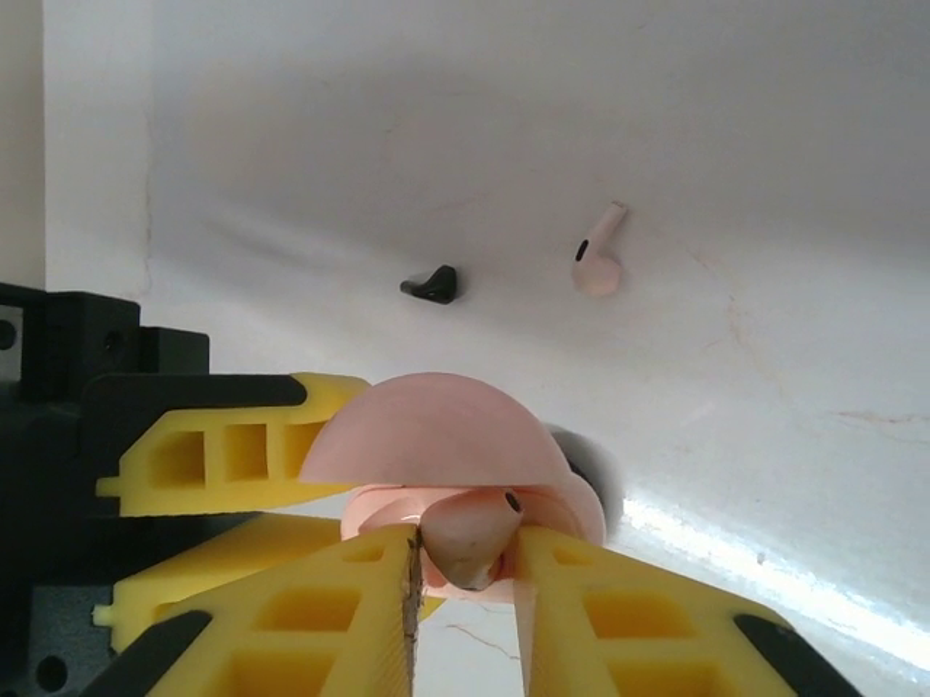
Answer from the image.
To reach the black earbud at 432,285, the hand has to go left.
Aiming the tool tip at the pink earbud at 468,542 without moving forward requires 0.0 cm left and 0.9 cm up.
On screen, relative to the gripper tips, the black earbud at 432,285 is higher.
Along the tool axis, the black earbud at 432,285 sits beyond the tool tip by 15.7 cm.
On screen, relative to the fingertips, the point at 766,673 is lower.
